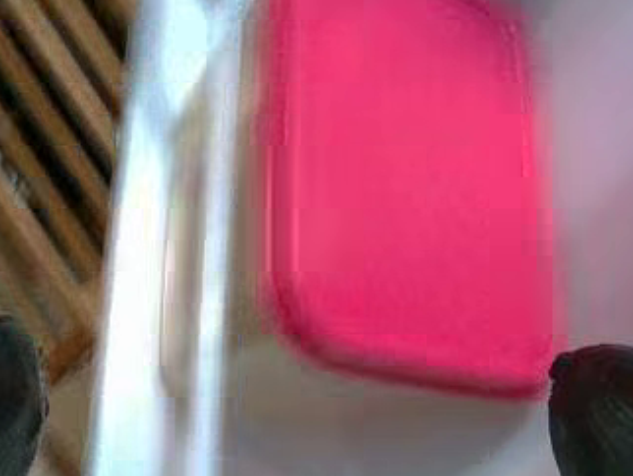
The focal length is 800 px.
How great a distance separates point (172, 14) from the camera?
0.191 metres

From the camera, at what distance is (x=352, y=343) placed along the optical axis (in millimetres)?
115

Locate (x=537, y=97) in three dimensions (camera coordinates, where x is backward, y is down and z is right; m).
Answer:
(-0.151, -0.025, 0.040)

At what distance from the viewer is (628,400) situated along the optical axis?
87 millimetres

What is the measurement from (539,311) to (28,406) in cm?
8.0

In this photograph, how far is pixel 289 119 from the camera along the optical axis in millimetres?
130

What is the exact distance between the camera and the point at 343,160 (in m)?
0.130

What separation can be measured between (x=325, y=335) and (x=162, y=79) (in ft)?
0.305

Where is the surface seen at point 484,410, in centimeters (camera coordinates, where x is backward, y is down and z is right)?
(-12.8, 2.7, 2.6)

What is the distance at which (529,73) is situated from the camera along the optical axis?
15.5 cm

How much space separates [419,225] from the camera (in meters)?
0.130

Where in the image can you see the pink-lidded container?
(405, 156)

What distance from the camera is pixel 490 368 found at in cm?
12.2
